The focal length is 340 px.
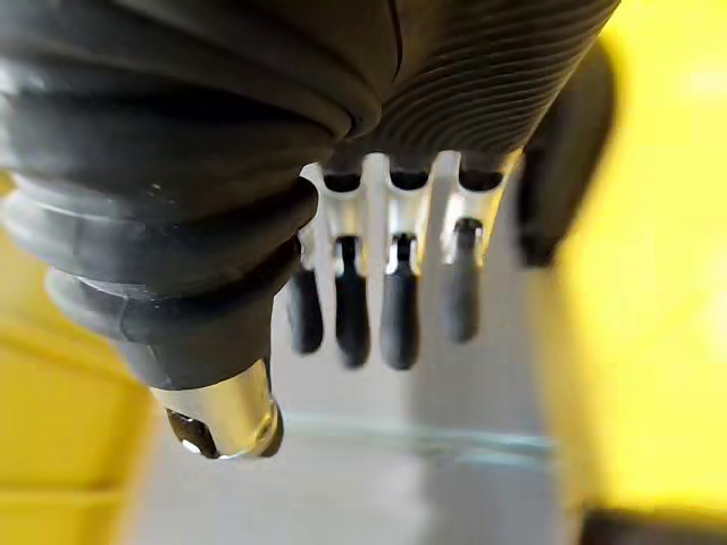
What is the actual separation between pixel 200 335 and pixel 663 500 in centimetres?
27.1

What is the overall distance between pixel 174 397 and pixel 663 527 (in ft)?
0.85

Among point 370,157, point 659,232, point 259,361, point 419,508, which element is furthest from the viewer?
point 419,508

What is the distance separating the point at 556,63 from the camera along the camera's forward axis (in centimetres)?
6.8

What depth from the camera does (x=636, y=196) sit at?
228 millimetres

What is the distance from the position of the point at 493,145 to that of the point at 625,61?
0.22m

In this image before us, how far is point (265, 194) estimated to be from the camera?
0.06 m

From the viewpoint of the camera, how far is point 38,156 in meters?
0.04

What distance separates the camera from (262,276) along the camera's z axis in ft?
0.23

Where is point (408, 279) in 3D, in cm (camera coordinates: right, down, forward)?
(2.1, -0.3, 13.8)

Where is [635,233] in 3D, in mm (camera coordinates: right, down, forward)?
(186, -36, 230)

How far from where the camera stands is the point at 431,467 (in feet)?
2.46

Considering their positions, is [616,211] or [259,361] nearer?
[259,361]

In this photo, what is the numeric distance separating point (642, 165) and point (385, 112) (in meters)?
0.23

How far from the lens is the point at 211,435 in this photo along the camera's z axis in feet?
0.28

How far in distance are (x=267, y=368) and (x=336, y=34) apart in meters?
0.07

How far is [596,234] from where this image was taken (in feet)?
0.87

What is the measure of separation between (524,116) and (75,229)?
0.306ft

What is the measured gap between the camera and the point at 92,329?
0.201 ft

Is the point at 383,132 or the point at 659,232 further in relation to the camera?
the point at 659,232

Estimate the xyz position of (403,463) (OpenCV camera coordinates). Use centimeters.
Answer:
(10.5, 38.7, 76.1)

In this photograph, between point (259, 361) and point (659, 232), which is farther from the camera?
point (659, 232)

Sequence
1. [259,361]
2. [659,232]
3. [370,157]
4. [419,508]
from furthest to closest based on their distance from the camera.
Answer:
[419,508] → [659,232] → [370,157] → [259,361]
